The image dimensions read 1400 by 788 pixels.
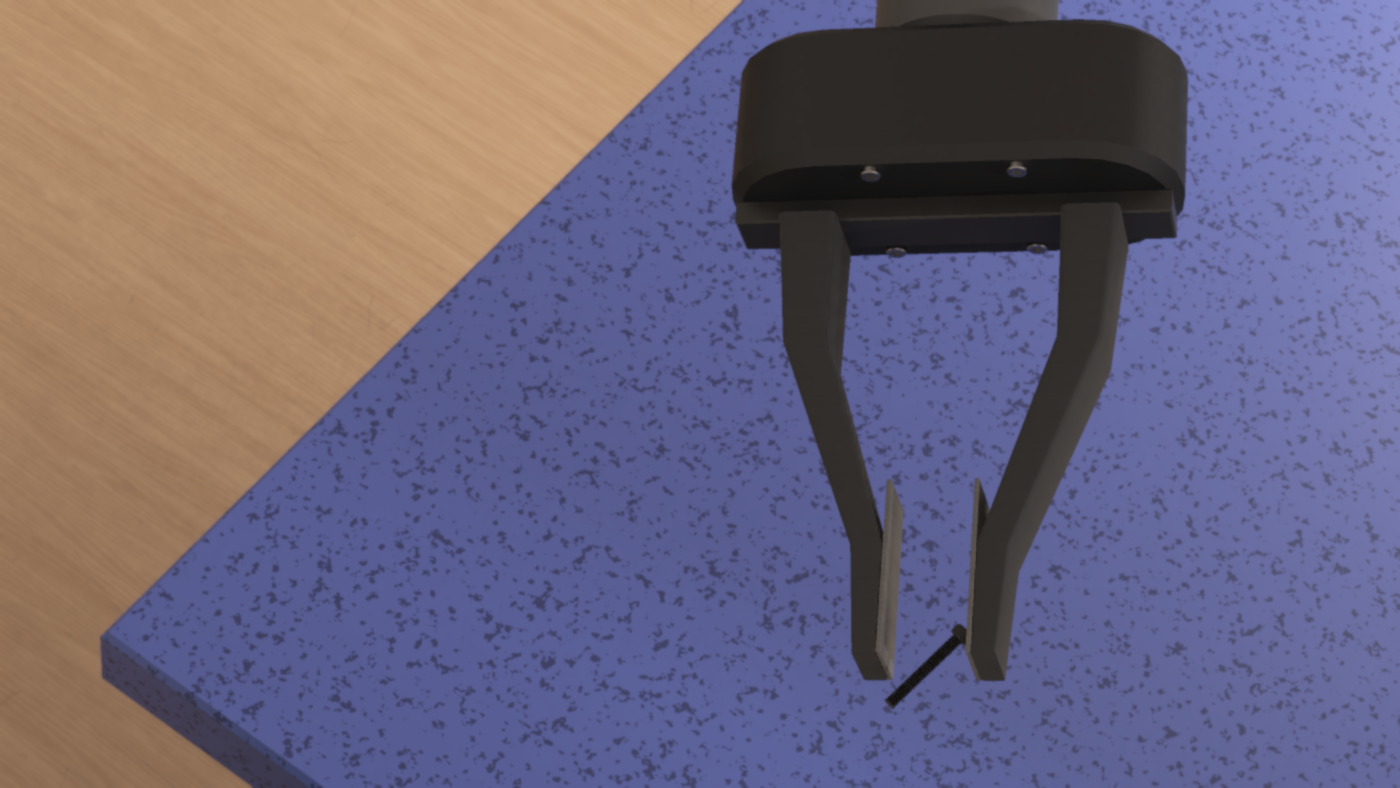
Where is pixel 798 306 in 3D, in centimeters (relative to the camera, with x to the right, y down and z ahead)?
(2.3, -2.0, 77.1)

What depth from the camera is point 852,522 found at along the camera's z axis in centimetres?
74.7

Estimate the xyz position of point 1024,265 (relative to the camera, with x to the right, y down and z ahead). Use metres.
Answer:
(0.114, -0.045, 1.179)

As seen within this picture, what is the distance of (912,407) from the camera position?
1.14 meters

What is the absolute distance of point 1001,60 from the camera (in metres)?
0.77

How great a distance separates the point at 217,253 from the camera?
215.4 cm

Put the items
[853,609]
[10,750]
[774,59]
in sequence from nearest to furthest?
[853,609] < [774,59] < [10,750]

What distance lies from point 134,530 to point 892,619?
1337mm

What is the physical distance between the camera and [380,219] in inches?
86.07

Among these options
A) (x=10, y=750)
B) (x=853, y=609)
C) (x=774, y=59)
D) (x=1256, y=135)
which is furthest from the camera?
(x=10, y=750)

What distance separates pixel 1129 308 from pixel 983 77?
1.359 ft

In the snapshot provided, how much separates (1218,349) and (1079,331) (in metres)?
0.42

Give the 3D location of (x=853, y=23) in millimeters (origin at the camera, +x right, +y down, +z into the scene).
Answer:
(57, -137, 1234)

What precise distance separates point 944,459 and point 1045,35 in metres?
0.37

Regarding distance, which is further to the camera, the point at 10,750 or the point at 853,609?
the point at 10,750

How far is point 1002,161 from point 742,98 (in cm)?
7.0

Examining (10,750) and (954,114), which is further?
(10,750)

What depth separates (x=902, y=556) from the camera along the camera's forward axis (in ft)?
3.62

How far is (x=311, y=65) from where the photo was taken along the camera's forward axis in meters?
2.25

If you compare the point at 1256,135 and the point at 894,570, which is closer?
the point at 894,570

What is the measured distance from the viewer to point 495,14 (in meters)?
2.30

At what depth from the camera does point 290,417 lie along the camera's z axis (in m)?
2.09

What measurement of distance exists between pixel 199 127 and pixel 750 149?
1.47m
